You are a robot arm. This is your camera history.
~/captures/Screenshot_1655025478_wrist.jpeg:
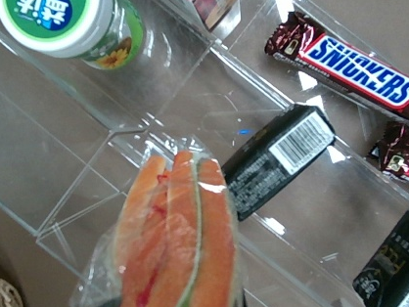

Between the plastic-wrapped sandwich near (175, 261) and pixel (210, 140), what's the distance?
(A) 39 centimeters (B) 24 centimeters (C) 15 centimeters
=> B
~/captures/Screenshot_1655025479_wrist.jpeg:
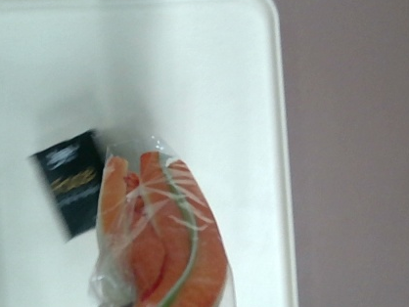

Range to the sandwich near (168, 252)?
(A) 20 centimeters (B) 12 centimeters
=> B
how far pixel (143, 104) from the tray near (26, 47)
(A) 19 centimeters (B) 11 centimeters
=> B
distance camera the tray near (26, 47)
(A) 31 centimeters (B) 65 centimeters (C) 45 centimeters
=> A
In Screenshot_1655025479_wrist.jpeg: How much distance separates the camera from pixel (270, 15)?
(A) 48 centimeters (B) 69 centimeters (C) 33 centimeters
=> C
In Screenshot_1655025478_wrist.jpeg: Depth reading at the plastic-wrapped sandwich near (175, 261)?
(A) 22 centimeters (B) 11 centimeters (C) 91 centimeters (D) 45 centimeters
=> B
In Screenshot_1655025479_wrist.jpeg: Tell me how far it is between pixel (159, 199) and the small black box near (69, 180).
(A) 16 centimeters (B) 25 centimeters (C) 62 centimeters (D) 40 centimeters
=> A
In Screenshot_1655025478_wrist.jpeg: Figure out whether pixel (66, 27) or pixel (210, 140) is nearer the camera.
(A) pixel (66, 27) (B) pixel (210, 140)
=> A
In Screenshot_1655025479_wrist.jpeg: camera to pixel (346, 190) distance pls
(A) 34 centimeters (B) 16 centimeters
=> A
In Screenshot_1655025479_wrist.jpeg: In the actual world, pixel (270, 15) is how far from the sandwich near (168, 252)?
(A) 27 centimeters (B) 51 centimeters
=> A
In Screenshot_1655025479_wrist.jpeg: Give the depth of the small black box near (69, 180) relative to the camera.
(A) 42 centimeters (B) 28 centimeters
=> B
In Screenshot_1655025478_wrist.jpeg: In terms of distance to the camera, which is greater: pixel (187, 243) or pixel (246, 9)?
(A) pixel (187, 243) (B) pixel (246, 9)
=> B
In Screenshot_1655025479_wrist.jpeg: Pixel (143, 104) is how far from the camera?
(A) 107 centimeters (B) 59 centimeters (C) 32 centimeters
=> C
